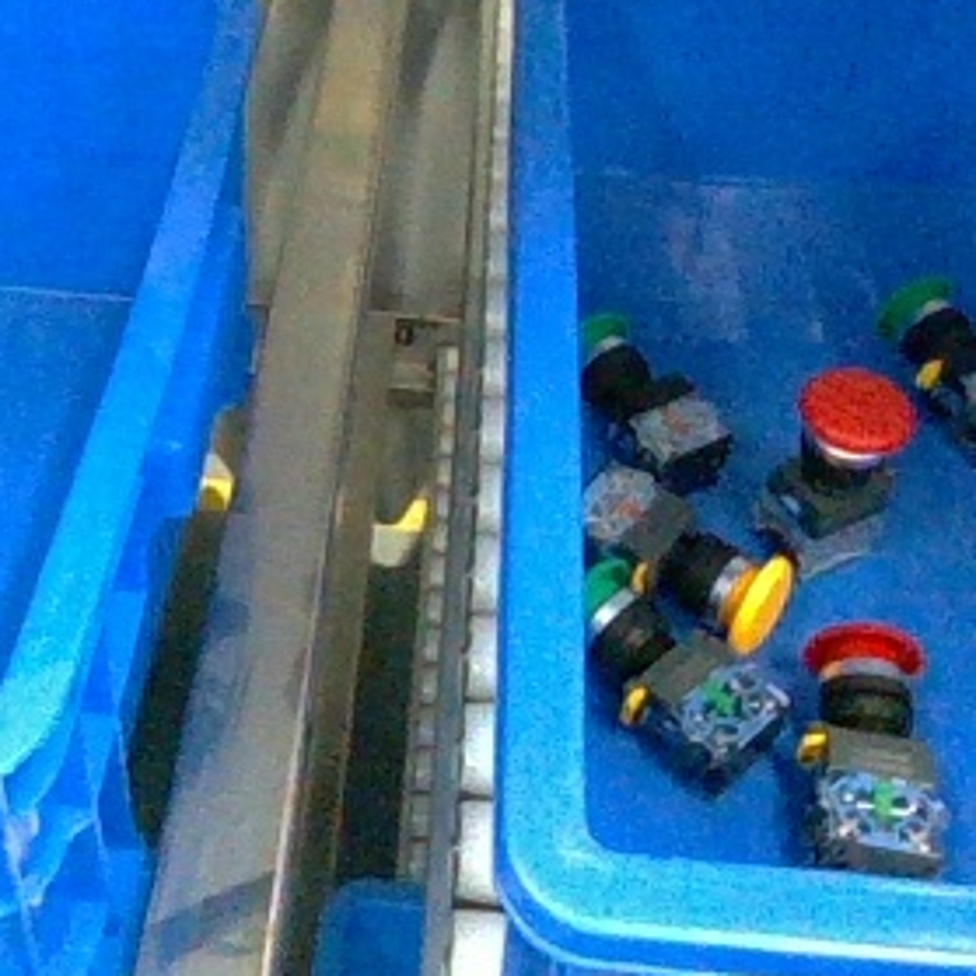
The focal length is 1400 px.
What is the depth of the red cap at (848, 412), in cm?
51.2
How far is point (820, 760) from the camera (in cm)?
44.4
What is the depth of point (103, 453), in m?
0.350
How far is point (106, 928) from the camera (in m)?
0.401
